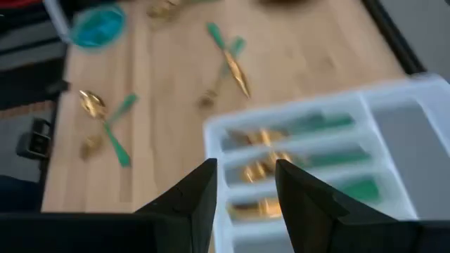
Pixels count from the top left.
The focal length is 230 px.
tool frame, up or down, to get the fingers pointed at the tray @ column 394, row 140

down

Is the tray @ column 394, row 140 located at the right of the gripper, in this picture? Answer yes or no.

yes

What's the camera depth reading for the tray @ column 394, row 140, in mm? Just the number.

364

